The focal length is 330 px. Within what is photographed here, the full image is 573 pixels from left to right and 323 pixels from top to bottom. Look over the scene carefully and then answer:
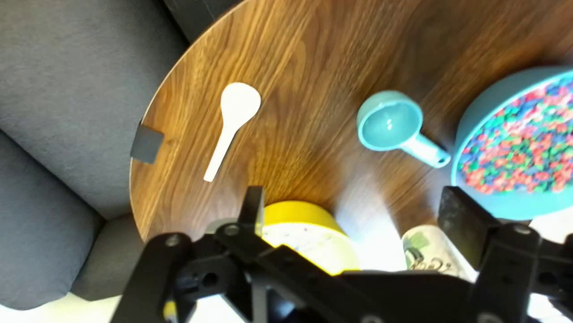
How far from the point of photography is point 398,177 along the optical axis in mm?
402

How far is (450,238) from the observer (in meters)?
0.151

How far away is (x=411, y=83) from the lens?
322 millimetres

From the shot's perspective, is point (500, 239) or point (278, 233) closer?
point (500, 239)

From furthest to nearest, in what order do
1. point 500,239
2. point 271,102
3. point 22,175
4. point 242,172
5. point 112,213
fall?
point 112,213
point 22,175
point 242,172
point 271,102
point 500,239

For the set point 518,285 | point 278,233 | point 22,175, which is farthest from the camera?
point 22,175

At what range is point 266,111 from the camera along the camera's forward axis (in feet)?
1.123

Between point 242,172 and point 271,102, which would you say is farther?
point 242,172

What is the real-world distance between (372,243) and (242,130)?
26.8 cm

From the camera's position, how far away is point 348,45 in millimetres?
298

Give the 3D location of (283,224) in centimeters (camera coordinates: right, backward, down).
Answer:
(-0.6, -37.3, 7.0)

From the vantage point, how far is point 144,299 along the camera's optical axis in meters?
0.083

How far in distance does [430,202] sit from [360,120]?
0.190 metres

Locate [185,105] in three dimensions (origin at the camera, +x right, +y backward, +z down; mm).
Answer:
(-107, -338, -60)

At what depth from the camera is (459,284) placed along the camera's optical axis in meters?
0.091

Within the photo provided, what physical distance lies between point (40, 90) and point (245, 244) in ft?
3.910

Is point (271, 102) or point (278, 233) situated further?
point (278, 233)

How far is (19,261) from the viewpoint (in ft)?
3.709

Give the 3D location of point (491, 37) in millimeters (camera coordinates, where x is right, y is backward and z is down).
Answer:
(181, -294, -112)

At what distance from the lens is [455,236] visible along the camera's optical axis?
146 millimetres

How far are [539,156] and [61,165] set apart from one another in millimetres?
1398

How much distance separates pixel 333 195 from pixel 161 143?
216 millimetres

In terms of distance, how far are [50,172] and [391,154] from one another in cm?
133.1
